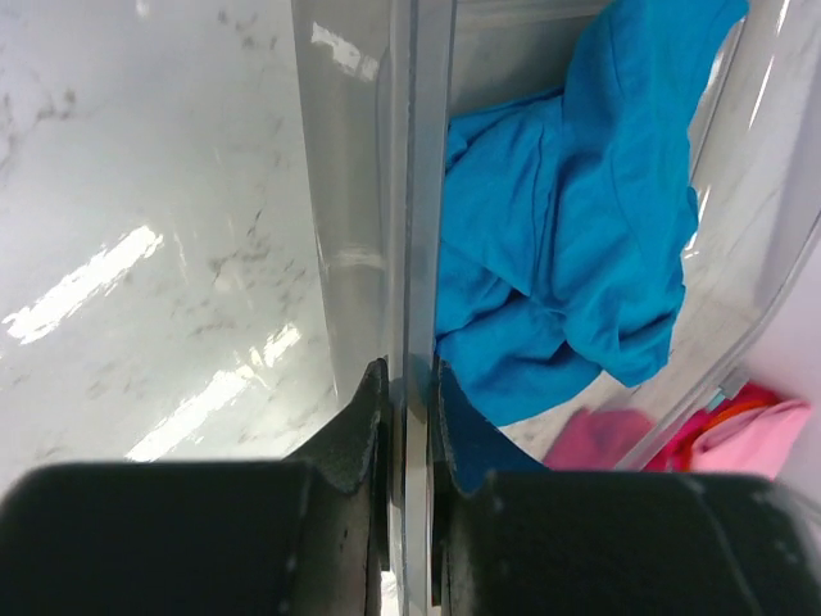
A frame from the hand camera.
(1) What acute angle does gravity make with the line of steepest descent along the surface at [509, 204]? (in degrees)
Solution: 74°
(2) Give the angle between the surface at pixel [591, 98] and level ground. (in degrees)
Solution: 81°
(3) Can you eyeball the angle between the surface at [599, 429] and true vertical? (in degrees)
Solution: 77°
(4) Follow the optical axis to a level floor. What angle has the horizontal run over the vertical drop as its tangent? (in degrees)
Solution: 46°
